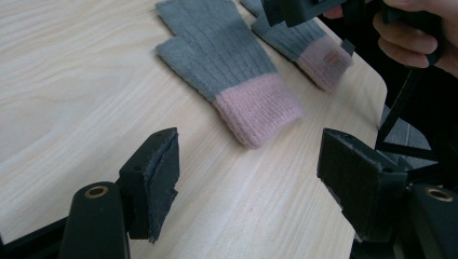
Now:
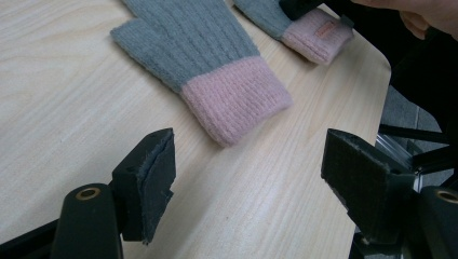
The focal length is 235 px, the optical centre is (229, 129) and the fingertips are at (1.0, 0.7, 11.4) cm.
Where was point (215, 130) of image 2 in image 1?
[243, 134]
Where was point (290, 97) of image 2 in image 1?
[303, 109]
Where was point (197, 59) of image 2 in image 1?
[226, 74]
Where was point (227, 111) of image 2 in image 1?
[253, 119]
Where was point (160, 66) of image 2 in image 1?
[197, 78]
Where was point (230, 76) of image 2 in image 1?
[254, 89]
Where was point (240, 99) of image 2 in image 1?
[263, 109]
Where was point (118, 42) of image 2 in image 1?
[162, 56]
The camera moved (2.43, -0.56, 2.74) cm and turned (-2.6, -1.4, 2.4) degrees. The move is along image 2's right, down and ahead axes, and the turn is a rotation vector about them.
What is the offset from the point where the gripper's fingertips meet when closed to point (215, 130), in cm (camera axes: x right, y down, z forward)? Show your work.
Match in image 1: (243, 134)
Lens distortion: small
With the camera's turn undone = (243, 134) rotated by (2.6, 1.4, -2.4) degrees = (249, 123)
Shift in x = 249 - 215 = 34 px
Pixels from centre = 249 - 229 = 20 px
Depth = (focal length * move right - pixels from centre * move ahead) / shift = (235 * 2.43 - 20 * 2.74) / 34 = (571.05 - 54.8) / 34 = 516.25 / 34 = 15.2 cm
Right of the camera = (x - centre x) * depth / focal length = (215 - 229) * 15.2 / 235 = -0.9 cm
Down from the camera = (y - centre y) * depth / focal length = (130 - 129) * 15.2 / 235 = 0.1 cm
Offset = (right, down, depth) - fingertips = (-0.9, 0.1, 15.2) - (1.0, 0.7, 11.4) = (-1.9, -0.6, 3.8) cm
Is that point where the fingertips would close? no
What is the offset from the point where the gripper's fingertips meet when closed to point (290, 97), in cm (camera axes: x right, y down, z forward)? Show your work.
Match in image 1: (303, 109)
Lens distortion: small
With the camera's turn undone = (303, 109) rotated by (2.6, 1.4, -2.4) degrees = (309, 95)
Shift in x = 309 - 290 = 19 px
Pixels from centre = 309 - 229 = 80 px
Depth = (focal length * move right - pixels from centre * move ahead) / shift = (235 * 2.43 - 80 * 2.74) / 19 = (571.05 - 219.2) / 19 = 351.85 / 19 = 18.5 cm
Right of the camera = (x - centre x) * depth / focal length = (290 - 229) * 18.5 / 235 = 4.8 cm
Down from the camera = (y - centre y) * depth / focal length = (97 - 129) * 18.5 / 235 = -2.5 cm
Offset = (right, down, depth) - fingertips = (4.8, -2.5, 18.5) - (1.0, 0.7, 11.4) = (3.8, -3.2, 7.1) cm
Is that point where the fingertips would close? no
